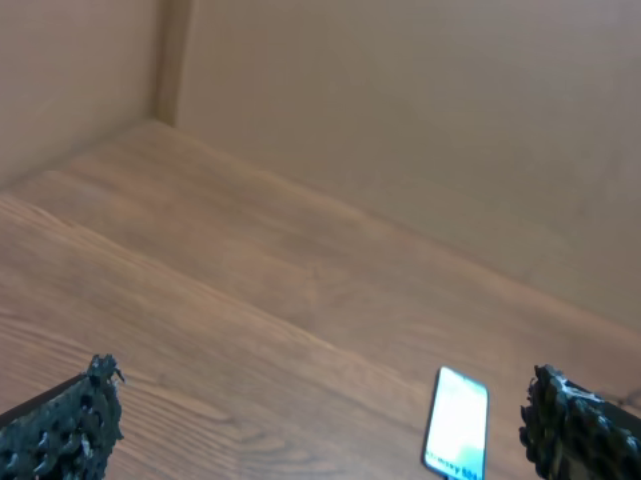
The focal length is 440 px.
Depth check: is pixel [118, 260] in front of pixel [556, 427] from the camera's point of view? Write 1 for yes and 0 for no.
0
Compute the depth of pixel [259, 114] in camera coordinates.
About 34.6 inches from the camera.
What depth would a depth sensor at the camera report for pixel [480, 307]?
It's 30.7 inches away.
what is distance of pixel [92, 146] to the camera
Estimated at 31.4 inches.
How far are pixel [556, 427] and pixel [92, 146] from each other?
Best guess: 34.5 inches.
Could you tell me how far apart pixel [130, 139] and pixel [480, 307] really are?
Around 29.1 inches, point to point.
